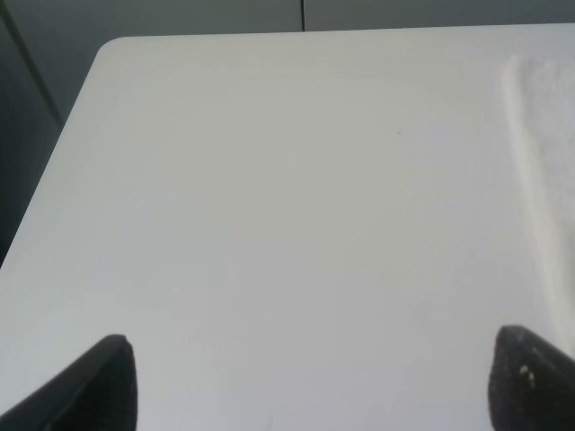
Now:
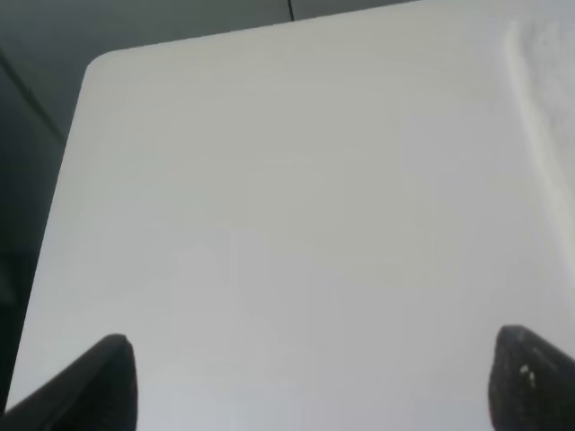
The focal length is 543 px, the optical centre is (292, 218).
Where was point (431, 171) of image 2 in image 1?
[423, 179]
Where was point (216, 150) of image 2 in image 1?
[216, 137]
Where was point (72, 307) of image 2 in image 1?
[51, 267]
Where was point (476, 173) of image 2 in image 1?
[466, 186]
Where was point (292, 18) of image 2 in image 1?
[303, 31]
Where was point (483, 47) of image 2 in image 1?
[483, 75]
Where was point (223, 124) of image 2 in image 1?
[225, 114]
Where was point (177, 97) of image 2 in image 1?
[183, 85]
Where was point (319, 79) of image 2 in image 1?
[323, 85]
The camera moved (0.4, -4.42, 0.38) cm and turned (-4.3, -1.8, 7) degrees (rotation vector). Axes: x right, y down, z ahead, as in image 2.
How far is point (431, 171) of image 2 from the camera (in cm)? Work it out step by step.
Same point in image 1: (423, 179)
Lens distortion: small
Corrected for the turn = (423, 179) rotated by (4.3, 1.8, -7) degrees = (434, 120)
Parallax in y = 120 − 171 = -51 px
Pixels from centre = 120 − 218 = -98 px
Depth = (focal length × move down − pixels from centre × move ahead) / parallax = (543 × (-4.42) − (-98) × 0.38) / (-51) = (-2400.06 − (-37.24)) / (-51) = -2362.82 / (-51) = 46.3 cm
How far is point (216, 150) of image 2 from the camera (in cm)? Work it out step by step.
Same point in image 1: (216, 137)
Lens distortion: small
Corrected for the turn = (216, 137) rotated by (4.3, 1.8, -7) degrees = (221, 104)
Parallax in y = 104 − 150 = -46 px
Pixels from centre = 104 − 218 = -114 px
Depth = (focal length × move down − pixels from centre × move ahead) / parallax = (543 × (-4.42) − (-114) × 0.38) / (-46) = (-2400.06 − (-43.32)) / (-46) = -2356.74 / (-46) = 51.2 cm
